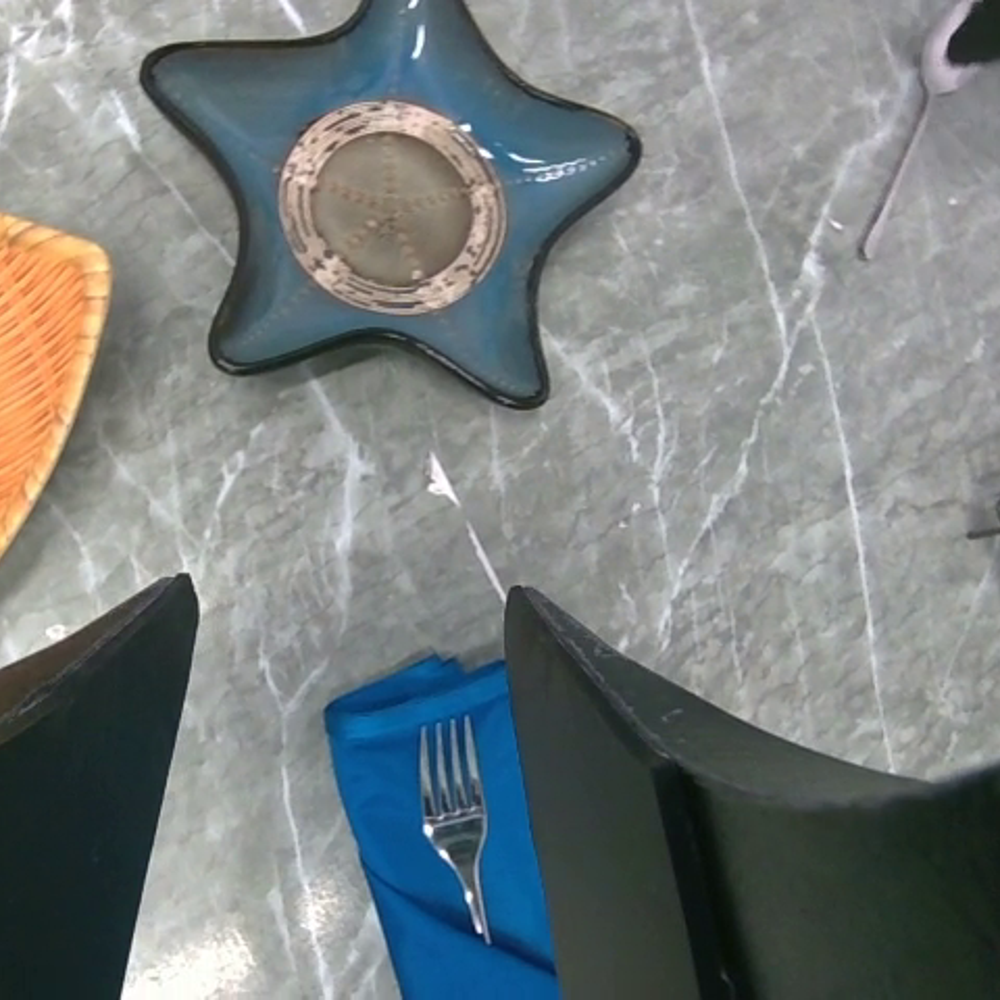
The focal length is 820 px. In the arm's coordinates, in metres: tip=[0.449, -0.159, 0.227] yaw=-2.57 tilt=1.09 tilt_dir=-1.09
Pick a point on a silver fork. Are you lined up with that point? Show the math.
Silver fork: at (455, 813)
Spot straight below the gripper: (287, 639)
Offset right in the image ≈ 0.073 m
Offset up in the image ≈ -0.072 m
Image right, in the arm's axes = (cos(yaw), sin(yaw)) = (cos(-2.57), sin(-2.57)) = (-0.841, -0.541)
Image up, in the arm's axes = (-sin(yaw), cos(yaw)) = (0.541, -0.841)
Move = offset right × image right + offset up × image up = 0.073 × (-0.841, -0.541) + (-0.072) × (0.541, -0.841) = (-0.100, 0.021) m
New position = tip + move = (0.449, -0.159) + (-0.100, 0.021) = (0.349, -0.138) m
Length of the move = √((-0.100)² + 0.021²) = 0.102 m
Lined up (within 0.02 m)? 0.102 ≥ 0.02, so no
